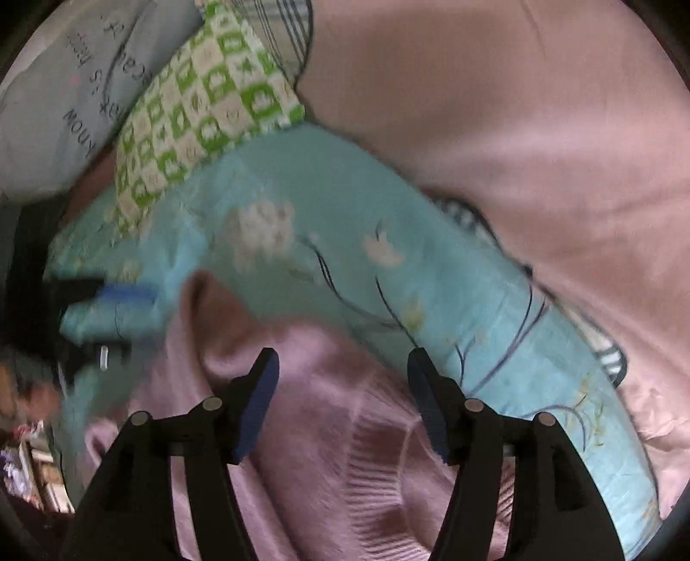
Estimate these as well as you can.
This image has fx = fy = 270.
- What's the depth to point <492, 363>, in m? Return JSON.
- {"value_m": 0.104}
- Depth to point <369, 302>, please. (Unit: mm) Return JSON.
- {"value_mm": 139}
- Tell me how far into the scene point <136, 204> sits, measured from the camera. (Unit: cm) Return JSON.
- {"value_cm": 30.0}
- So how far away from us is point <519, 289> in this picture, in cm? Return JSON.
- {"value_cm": 11.0}
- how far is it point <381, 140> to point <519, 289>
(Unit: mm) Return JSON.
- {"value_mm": 133}
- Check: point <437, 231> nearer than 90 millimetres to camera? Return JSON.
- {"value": false}
